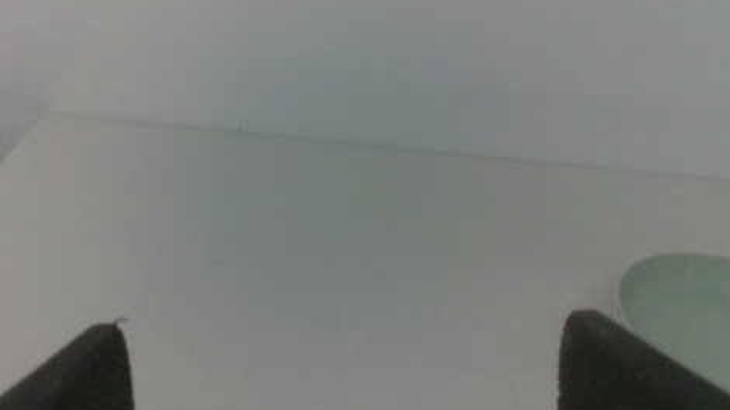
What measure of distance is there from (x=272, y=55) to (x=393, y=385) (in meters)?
0.339

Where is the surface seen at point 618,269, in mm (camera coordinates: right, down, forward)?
(178, 45, 507)

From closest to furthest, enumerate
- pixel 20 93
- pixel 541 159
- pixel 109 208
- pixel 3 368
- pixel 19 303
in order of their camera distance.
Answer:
1. pixel 3 368
2. pixel 19 303
3. pixel 109 208
4. pixel 20 93
5. pixel 541 159

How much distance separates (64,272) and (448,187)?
307mm

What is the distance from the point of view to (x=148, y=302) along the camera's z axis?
406mm

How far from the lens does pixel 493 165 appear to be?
63.5 centimetres

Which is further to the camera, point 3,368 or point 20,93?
point 20,93

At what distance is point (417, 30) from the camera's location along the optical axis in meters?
0.609

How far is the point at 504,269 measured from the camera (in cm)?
48.8

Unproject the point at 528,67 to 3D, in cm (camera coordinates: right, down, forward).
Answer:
(14.6, -12.3, 63.5)

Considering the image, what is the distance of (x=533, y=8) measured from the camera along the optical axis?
60.7cm

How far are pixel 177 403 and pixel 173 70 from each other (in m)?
0.348

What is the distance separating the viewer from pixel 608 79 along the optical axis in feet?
2.120

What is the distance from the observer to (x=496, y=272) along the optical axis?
483 mm

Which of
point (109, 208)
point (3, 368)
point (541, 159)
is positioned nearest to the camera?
point (3, 368)

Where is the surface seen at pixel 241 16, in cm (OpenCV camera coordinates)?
(-10.4, -16.0, 58.8)

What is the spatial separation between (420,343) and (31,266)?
9.36 inches

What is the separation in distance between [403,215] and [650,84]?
11.09 inches

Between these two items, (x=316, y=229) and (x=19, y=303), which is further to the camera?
(x=316, y=229)

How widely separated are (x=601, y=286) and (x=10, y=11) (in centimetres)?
50.8

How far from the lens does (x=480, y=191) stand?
58.6 centimetres

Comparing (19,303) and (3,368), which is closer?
(3,368)

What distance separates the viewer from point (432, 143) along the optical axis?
665 millimetres
